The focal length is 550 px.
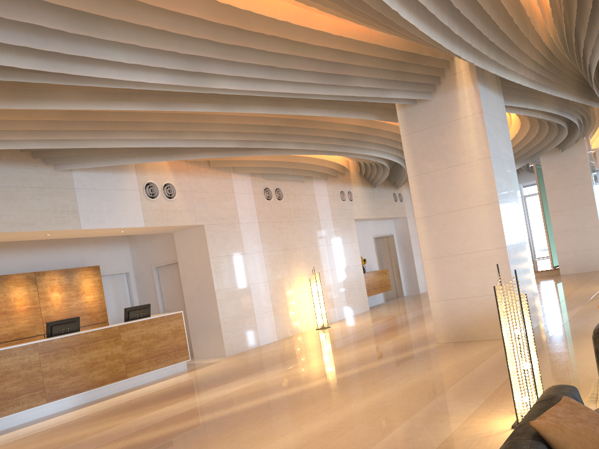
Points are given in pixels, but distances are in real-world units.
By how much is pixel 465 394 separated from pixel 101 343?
19.0ft

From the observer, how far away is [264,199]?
12.4 metres

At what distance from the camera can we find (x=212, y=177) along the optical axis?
36.6ft

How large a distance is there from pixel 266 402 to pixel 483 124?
4.66m

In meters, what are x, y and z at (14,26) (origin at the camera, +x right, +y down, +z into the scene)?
(-2.31, -1.60, 4.67)

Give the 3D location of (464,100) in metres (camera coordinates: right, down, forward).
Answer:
(2.29, -1.72, 7.66)

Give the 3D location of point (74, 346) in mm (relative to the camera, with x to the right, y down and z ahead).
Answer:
(-3317, 1805, 8152)

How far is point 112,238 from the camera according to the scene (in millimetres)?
12101

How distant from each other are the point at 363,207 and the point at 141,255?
21.9 ft

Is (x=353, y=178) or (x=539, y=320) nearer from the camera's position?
(x=539, y=320)

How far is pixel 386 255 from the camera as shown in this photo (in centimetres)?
1812

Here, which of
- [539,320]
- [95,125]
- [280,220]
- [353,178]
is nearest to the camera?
[95,125]

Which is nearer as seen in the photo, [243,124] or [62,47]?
[62,47]

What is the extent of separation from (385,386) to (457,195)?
10.3 ft

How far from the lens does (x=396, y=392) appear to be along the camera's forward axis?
18.1 feet

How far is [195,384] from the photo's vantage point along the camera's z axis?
8057 mm

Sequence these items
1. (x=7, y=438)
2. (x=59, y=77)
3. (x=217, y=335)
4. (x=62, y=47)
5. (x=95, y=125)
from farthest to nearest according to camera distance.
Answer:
1. (x=217, y=335)
2. (x=95, y=125)
3. (x=7, y=438)
4. (x=59, y=77)
5. (x=62, y=47)

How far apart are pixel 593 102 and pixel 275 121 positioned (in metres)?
5.97

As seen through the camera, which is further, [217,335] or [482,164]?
[217,335]

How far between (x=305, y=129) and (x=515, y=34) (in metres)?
3.69

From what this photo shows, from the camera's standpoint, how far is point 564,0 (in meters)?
8.71

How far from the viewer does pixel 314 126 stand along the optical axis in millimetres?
9431

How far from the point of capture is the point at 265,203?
12.4 m
